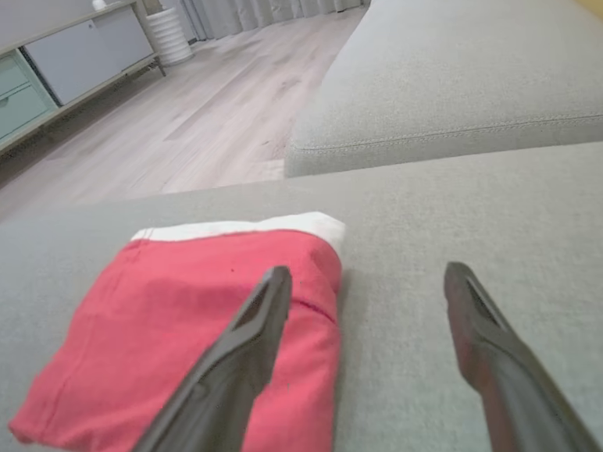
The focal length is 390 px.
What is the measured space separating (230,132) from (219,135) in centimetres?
5.1

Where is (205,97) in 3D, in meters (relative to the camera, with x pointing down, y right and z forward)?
(-0.700, -0.515, 2.242)

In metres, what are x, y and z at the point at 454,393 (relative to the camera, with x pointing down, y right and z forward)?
(0.082, 0.074, 0.175)

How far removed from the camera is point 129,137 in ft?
6.708

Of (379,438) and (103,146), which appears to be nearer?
(379,438)

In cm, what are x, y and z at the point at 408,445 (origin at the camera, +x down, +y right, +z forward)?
(10.0, 4.8, 16.5)

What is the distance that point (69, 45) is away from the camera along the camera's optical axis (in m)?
2.289

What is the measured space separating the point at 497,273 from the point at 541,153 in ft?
0.574

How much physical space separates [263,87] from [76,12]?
60.02 inches

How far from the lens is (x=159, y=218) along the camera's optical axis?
43.2cm

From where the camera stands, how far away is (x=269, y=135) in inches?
61.24

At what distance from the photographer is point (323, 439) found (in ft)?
0.556

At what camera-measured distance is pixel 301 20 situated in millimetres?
3378

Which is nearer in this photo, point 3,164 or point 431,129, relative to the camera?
point 431,129

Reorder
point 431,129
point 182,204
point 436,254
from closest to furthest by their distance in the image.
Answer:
point 436,254 < point 182,204 < point 431,129

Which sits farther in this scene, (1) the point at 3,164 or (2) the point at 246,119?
(1) the point at 3,164

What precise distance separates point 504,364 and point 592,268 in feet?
0.616

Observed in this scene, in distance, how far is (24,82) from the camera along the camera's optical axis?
6.811ft

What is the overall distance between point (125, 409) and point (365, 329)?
12.7 centimetres

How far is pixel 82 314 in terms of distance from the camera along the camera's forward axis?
0.234 metres

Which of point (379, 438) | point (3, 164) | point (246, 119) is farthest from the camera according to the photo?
point (3, 164)

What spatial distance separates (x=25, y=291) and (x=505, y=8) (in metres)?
0.911

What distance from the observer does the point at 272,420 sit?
0.169 meters
